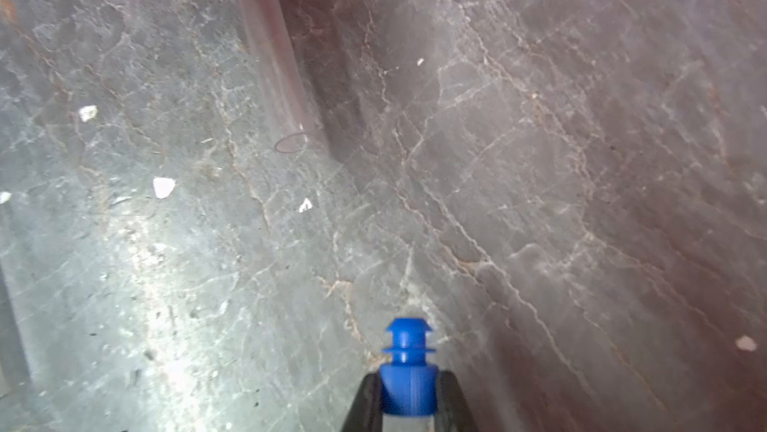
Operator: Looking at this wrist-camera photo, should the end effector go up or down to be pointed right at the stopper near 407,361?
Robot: up
